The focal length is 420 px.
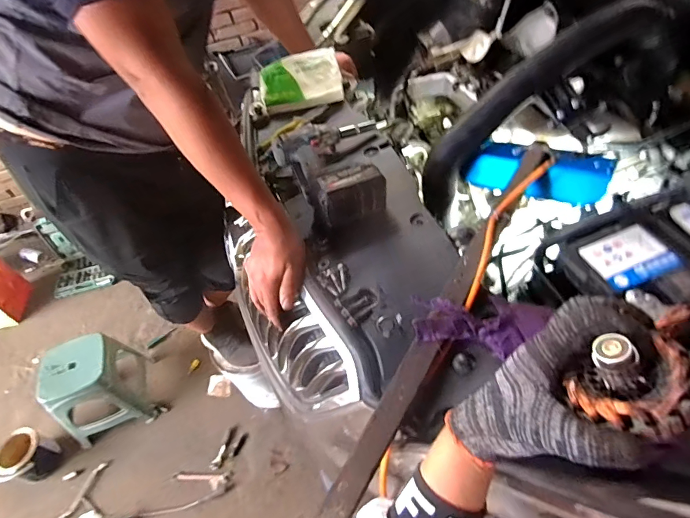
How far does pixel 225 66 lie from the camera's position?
2.317 meters

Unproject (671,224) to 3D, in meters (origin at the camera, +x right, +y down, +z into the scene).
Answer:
(0.444, -0.047, 0.571)

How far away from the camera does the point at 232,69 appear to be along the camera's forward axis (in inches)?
92.88

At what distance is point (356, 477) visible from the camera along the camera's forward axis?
451 millimetres

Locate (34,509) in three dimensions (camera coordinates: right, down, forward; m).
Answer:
(-1.105, 0.891, 1.492)

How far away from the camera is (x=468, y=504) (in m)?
0.339

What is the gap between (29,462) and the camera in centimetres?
153.7

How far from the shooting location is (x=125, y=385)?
1625 mm

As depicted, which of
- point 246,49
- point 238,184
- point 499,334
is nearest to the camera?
point 499,334

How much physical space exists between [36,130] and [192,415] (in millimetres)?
1401

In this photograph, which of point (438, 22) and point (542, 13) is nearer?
point (542, 13)

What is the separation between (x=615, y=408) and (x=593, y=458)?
36 millimetres

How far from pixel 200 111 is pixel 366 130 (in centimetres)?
37.3

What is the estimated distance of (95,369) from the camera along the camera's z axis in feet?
5.083

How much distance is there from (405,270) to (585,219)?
0.283 meters

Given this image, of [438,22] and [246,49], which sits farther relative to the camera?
[246,49]

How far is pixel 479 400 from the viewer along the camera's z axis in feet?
1.075

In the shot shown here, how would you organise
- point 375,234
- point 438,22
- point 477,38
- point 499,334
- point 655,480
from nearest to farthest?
point 655,480
point 499,334
point 375,234
point 477,38
point 438,22

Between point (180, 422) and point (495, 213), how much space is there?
1.624m

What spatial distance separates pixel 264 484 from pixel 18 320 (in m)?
1.635

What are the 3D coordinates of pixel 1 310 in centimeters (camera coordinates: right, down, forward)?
(-169.8, 25.3, 207.3)

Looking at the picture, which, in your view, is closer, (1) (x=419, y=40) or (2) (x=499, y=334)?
(2) (x=499, y=334)

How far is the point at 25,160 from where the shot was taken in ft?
2.375
